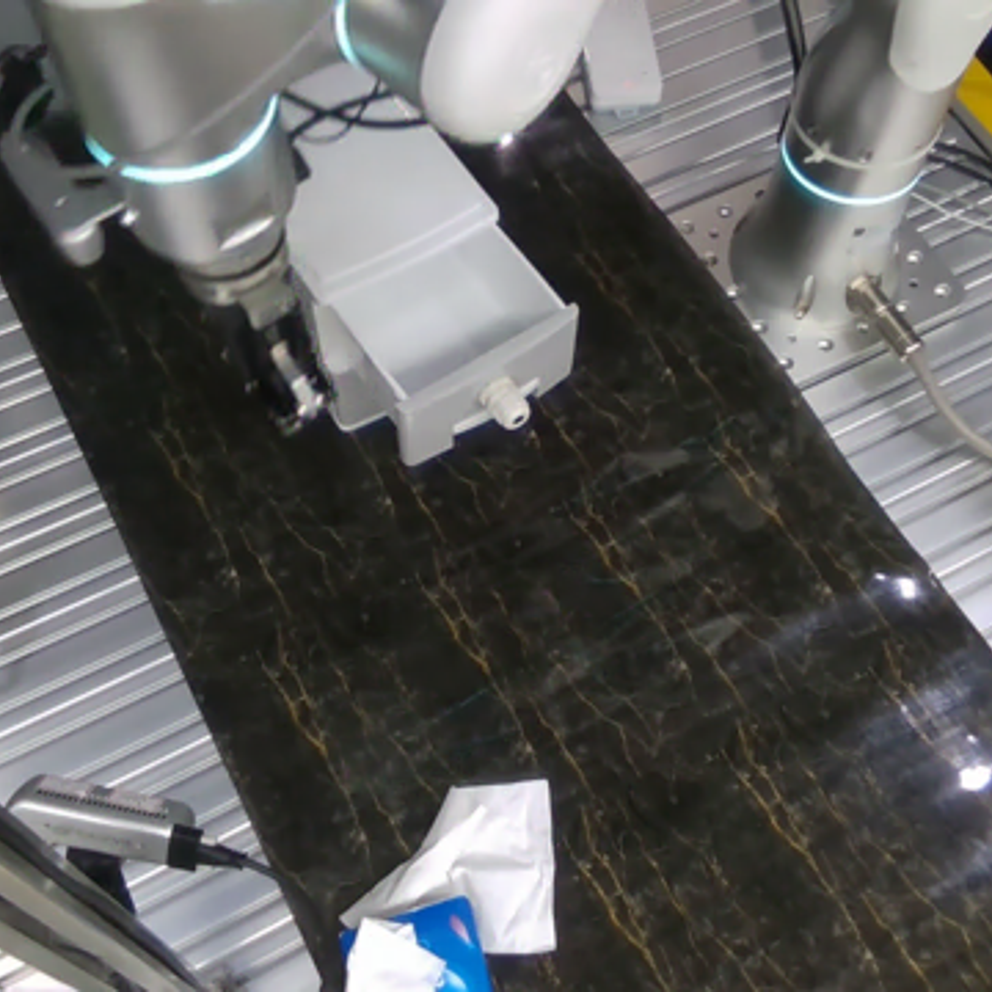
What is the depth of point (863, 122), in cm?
100.2
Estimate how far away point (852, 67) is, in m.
0.97
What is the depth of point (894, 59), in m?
0.94
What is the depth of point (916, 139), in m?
1.02
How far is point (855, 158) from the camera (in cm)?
103.6
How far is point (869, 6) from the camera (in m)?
0.92
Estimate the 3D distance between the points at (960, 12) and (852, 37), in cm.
8.9
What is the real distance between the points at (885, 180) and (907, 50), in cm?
14.6
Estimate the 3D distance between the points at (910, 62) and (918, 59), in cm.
0.7
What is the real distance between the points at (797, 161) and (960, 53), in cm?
17.2
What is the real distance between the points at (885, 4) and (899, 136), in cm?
13.2
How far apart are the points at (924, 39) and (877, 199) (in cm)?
18.4
